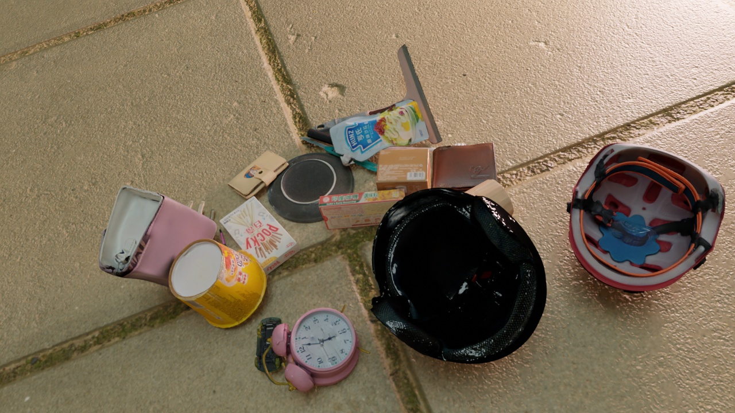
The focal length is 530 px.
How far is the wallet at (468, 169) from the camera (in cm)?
101.8
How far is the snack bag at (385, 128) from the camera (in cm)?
107.0
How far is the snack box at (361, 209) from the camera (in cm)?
96.8
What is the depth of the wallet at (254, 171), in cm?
108.5
